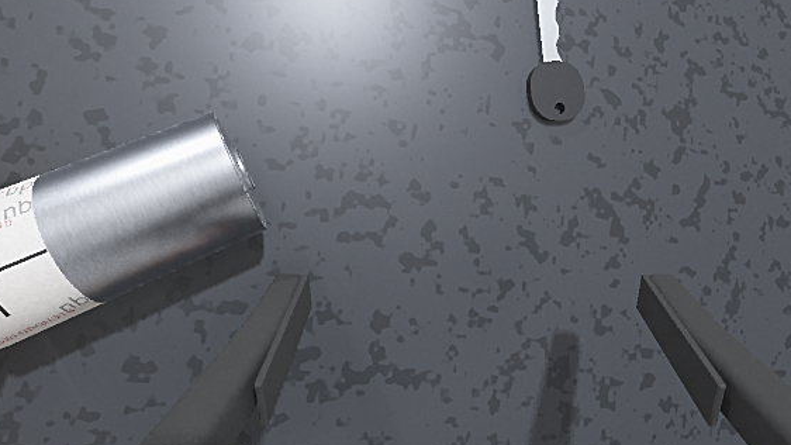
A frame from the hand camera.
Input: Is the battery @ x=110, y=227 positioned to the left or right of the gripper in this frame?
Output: Left
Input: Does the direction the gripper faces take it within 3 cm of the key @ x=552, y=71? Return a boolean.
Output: False
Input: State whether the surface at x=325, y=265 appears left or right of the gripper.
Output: Left
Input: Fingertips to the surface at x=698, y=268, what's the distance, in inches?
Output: 4.1 in
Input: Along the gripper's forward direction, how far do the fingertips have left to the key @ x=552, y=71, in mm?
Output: 62 mm
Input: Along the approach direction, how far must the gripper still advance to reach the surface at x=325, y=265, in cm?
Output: 1.8 cm
